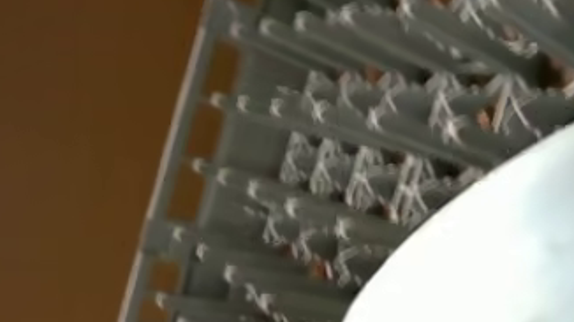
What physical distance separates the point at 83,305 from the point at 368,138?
0.435 m

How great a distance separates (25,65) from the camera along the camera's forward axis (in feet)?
1.885

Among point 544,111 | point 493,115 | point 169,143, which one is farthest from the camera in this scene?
point 169,143

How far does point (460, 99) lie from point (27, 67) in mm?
425

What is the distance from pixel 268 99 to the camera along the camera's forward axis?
1.641 feet

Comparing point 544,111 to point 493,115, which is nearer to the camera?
point 544,111

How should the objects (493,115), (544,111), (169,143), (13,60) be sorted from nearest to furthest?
(544,111), (493,115), (169,143), (13,60)

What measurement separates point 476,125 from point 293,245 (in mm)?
201

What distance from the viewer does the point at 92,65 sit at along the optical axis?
1.940 ft

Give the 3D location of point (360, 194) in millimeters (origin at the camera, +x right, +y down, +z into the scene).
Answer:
(50, 22, 382)

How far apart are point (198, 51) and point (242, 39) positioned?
3.9 centimetres

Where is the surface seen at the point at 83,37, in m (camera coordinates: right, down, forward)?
(-0.182, -0.112, 0.585)

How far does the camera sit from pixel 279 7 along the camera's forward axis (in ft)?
1.628

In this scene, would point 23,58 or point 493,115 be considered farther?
point 23,58

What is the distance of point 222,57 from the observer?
19.74 inches

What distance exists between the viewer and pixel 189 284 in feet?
1.654

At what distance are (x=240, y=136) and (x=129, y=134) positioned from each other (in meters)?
0.163

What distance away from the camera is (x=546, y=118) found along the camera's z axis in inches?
10.03

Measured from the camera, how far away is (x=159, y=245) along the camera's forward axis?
0.495 meters

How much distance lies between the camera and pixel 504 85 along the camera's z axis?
0.950 ft

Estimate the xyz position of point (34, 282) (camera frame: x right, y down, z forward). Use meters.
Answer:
(-0.246, 0.122, 0.612)

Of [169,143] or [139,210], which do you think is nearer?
[169,143]

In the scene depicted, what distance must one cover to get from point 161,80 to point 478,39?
1.323 ft
